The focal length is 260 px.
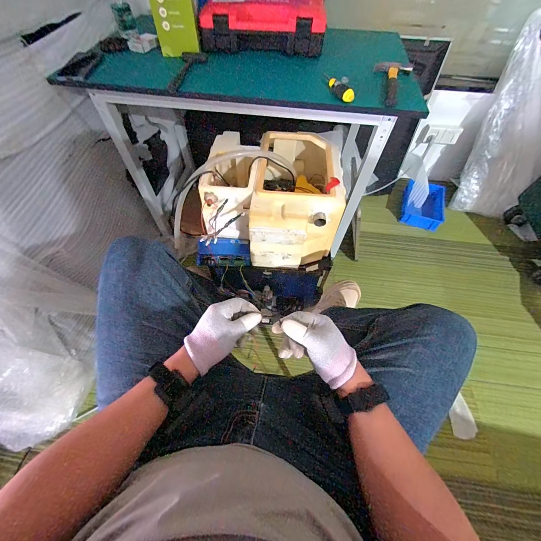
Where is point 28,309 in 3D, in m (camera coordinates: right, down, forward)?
(-0.645, 0.102, 0.680)

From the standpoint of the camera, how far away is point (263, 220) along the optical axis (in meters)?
0.616

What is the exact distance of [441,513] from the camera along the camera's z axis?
0.916 feet

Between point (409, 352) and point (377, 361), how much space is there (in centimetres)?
4.9

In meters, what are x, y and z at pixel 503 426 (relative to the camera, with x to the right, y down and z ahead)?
(0.812, 0.541, 0.928)

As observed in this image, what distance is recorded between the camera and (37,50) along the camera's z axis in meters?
0.664

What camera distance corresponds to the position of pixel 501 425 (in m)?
0.926

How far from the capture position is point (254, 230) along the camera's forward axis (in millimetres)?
631

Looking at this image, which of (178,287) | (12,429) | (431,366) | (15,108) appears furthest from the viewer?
(12,429)

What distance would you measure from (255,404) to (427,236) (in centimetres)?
128.0

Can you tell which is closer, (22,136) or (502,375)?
(22,136)

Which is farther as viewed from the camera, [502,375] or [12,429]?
[502,375]

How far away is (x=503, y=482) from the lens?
86.3 cm

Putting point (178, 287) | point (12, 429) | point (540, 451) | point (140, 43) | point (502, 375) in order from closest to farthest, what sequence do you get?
point (178, 287)
point (12, 429)
point (140, 43)
point (540, 451)
point (502, 375)

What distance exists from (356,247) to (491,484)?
2.933 ft

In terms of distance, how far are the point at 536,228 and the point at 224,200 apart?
1516 mm

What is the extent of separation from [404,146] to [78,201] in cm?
147.9

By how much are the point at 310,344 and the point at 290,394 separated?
11.1cm

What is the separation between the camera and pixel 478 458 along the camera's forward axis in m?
0.872

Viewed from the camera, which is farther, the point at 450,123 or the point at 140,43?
the point at 450,123

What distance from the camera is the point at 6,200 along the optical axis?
607mm

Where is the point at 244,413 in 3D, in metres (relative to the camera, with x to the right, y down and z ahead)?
(-0.037, 0.204, 0.375)

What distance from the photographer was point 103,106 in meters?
0.765
